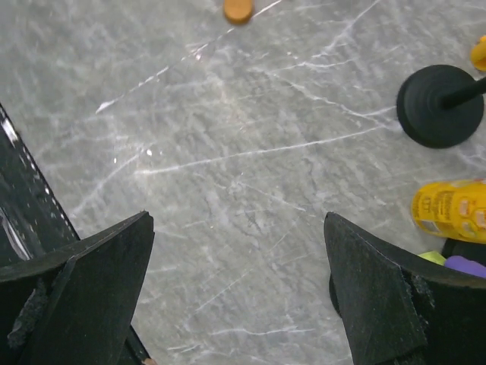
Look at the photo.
Input: In a copy of this image mirrored top-to-bottom, is the orange cap at (240, 13) to the left or right of the bottle at (448, 208)?
Output: left
Input: In which direction, rightward or leftward from the camera, would a sideways sweep of the orange cap at (240, 13) bring it into contact with the bottle at (448, 208)?
Output: rightward
